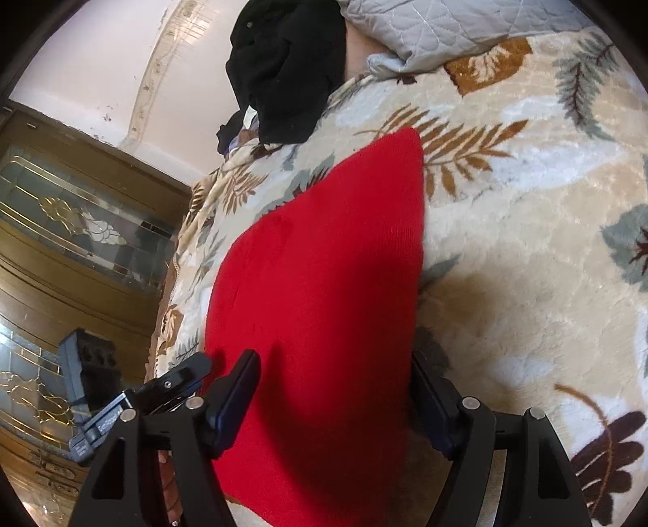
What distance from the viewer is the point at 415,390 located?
0.322 feet

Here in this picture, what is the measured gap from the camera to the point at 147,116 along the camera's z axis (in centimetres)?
70.0

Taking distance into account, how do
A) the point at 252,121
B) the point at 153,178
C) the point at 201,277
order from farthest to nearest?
the point at 153,178, the point at 252,121, the point at 201,277

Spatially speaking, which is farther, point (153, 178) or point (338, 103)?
point (153, 178)

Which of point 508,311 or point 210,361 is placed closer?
point 508,311

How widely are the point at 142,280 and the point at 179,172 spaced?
22.62 inches

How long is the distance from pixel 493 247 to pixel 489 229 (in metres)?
0.013

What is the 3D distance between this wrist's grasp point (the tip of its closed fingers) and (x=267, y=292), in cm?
7.0

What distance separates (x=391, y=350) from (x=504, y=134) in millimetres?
179

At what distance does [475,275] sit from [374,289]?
6.0cm

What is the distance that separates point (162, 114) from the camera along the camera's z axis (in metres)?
0.709

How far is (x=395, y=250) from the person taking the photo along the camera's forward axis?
0.452 feet

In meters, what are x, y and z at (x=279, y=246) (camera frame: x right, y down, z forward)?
(-0.038, -0.031, 0.190)

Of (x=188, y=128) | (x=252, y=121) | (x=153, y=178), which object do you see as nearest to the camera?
(x=252, y=121)

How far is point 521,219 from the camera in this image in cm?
11.0

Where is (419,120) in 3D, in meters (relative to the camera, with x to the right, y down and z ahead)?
(0.091, -0.165, 0.197)

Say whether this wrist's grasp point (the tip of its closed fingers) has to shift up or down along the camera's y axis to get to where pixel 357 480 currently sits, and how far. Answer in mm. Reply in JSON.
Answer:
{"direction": "down", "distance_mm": 62}

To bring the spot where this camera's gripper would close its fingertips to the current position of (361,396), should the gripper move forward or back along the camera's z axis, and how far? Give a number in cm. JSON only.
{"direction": "back", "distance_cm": 2.0}

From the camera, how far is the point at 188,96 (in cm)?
64.7

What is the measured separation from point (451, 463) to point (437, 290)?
9.9 cm

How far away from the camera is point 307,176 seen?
0.996ft

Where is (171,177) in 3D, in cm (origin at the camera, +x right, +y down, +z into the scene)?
(-80.3, -55.2, 100.7)

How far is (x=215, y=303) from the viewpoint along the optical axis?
21.9 centimetres

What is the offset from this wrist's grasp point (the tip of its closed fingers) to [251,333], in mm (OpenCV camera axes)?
(-55, -3, 38)

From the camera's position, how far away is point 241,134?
1.692ft

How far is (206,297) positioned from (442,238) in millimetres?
311

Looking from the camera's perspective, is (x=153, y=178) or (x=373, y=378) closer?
(x=373, y=378)
